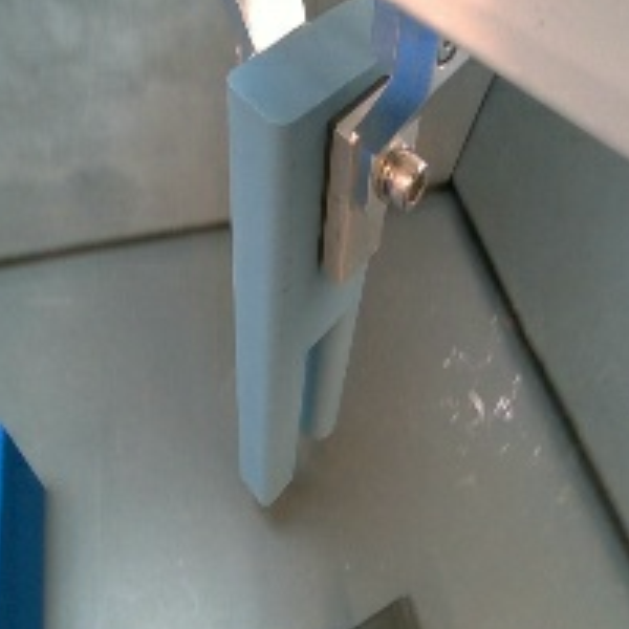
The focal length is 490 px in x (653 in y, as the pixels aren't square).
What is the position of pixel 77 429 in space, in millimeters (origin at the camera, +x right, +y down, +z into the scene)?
(-129, 47, 258)

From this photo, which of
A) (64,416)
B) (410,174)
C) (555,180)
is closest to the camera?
(410,174)

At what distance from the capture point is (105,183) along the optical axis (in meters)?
0.311

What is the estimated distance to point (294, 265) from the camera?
154 millimetres

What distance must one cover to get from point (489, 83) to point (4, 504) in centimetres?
35.3

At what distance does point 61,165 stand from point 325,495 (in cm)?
22.4

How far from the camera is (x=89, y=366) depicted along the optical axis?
278 millimetres

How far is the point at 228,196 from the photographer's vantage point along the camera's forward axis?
0.329m

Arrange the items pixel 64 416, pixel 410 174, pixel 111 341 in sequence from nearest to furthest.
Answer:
1. pixel 410 174
2. pixel 64 416
3. pixel 111 341

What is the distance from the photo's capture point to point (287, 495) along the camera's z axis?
0.250 metres

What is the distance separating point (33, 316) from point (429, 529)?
248mm

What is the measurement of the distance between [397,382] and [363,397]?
2.2 cm

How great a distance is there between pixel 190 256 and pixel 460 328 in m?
0.177

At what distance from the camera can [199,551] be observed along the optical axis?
233 mm

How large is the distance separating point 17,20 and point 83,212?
93 millimetres

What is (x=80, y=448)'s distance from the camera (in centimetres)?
25.4

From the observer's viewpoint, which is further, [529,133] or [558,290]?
[529,133]

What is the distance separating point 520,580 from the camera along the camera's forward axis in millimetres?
238

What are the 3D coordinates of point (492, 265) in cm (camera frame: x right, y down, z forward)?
(11.8, -2.4, 33.7)

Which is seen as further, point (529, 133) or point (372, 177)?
point (529, 133)

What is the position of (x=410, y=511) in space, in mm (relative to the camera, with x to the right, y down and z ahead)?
(48, 74, 251)

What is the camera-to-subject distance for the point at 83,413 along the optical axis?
0.863 feet

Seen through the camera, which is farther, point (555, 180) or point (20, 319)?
point (555, 180)
